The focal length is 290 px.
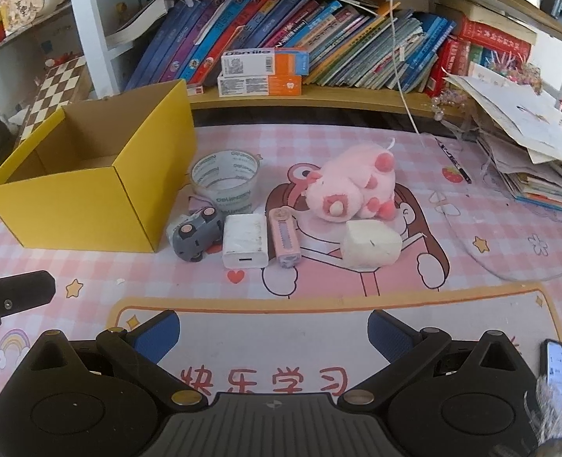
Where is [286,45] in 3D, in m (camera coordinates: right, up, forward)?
(0.012, 0.329, 0.452)

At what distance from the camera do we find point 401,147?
44.0cm

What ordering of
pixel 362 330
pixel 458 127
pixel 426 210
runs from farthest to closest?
pixel 458 127 > pixel 426 210 > pixel 362 330

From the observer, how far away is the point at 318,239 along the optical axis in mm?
310

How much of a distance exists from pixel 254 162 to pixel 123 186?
15.9 cm

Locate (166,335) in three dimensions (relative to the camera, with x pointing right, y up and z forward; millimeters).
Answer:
(-46, -43, 106)

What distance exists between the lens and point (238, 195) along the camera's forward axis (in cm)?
30.8

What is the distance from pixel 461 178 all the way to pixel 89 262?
53.2 cm

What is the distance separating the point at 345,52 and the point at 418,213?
1.081ft

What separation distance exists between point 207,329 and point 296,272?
102 mm

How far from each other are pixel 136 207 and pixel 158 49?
1.287 feet

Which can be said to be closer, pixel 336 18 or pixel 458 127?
pixel 336 18

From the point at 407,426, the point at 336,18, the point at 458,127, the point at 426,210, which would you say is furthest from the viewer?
the point at 458,127

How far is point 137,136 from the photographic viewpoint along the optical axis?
247 millimetres

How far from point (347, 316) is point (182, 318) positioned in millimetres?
151

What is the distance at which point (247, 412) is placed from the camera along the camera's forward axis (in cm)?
5.0

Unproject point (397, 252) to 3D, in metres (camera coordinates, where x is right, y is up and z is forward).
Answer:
(0.111, -0.021, 0.263)

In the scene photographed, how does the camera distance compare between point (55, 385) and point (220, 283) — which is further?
point (220, 283)

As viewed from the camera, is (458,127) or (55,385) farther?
(458,127)

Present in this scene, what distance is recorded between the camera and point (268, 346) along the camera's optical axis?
0.232 metres

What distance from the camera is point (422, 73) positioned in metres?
0.478

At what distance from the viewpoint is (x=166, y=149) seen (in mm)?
319

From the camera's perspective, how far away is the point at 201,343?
0.764ft
